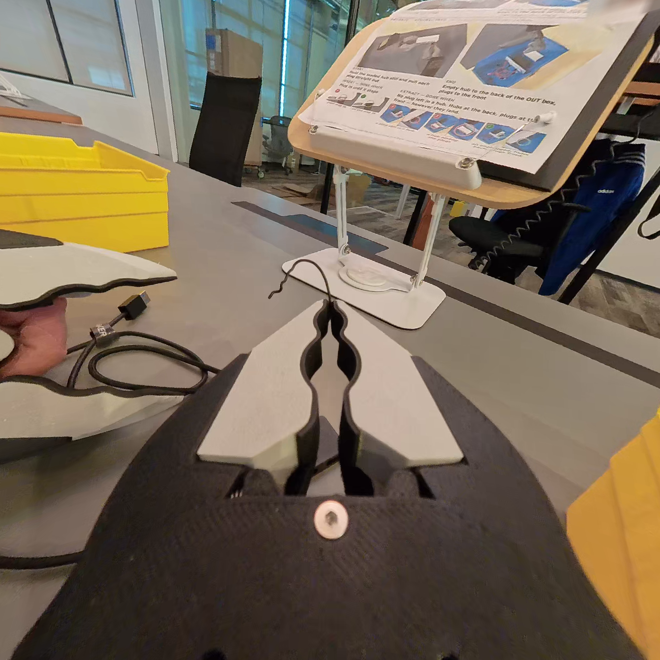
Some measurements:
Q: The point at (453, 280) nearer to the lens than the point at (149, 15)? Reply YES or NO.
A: YES.
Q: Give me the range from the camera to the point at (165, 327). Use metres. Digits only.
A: 0.269
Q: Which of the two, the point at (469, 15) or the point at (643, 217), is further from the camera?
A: point at (643, 217)
